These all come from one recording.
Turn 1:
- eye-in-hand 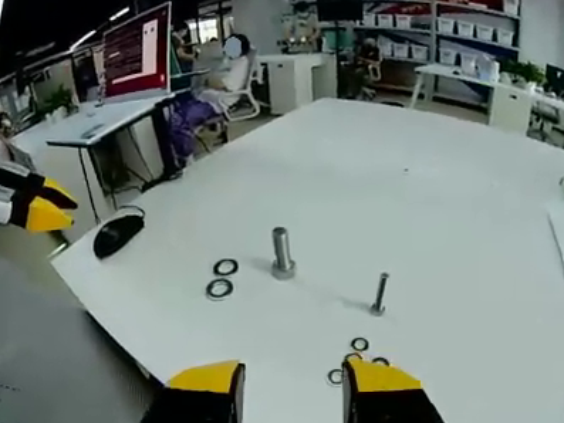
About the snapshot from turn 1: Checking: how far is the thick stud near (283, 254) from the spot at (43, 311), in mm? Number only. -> 408
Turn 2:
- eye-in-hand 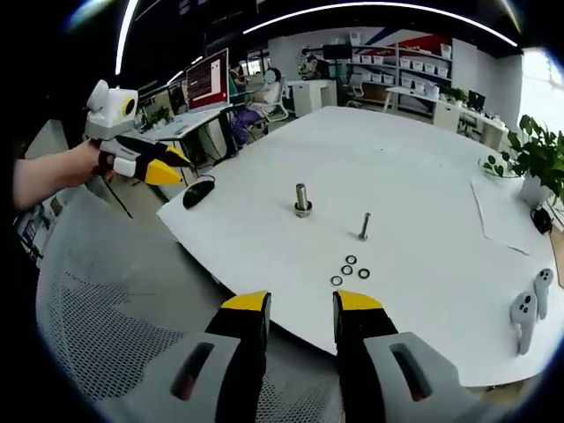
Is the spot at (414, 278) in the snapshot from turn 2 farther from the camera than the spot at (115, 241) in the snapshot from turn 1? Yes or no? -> No.
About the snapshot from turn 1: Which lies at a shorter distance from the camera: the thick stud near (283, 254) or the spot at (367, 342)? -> spot at (367, 342)
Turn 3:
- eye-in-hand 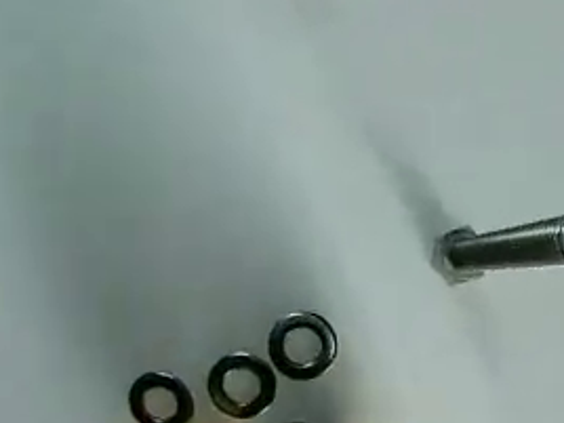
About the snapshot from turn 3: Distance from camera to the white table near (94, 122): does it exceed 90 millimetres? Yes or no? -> Yes.
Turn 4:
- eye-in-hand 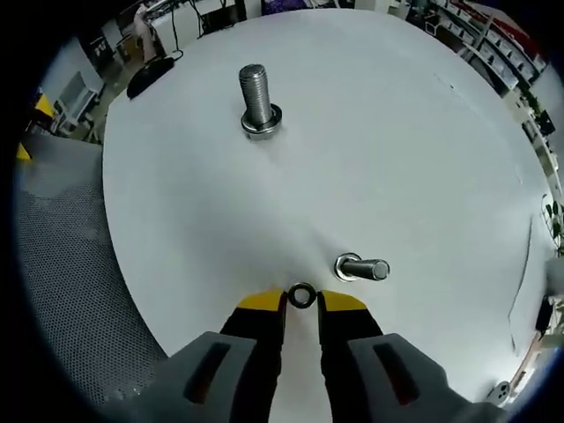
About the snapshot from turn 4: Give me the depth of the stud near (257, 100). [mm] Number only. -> 117
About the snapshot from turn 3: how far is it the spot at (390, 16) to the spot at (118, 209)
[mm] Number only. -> 108
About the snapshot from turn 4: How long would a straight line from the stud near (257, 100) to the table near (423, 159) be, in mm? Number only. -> 166
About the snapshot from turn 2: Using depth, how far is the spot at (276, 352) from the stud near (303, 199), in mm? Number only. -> 268
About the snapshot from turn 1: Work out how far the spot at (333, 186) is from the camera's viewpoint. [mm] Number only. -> 573
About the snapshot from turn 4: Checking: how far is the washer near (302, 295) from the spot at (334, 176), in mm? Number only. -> 95
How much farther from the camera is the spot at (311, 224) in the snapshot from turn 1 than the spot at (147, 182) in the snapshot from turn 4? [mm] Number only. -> 328
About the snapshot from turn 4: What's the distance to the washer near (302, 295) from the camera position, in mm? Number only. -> 122
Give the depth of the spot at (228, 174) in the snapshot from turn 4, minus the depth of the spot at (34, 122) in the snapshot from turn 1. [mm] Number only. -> -2452
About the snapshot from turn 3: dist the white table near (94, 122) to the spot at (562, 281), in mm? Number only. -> 161
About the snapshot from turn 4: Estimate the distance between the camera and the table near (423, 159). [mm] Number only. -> 153
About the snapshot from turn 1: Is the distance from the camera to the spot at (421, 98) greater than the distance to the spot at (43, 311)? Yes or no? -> Yes.
